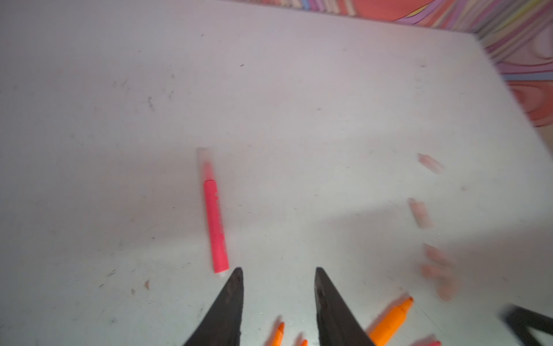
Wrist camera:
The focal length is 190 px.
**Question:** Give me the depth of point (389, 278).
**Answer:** 251 mm.

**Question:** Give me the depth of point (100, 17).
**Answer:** 278 mm.

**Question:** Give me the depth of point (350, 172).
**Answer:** 294 mm.

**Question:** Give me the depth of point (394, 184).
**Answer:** 306 mm.

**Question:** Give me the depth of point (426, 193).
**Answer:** 315 mm.

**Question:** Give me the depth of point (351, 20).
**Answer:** 434 mm.

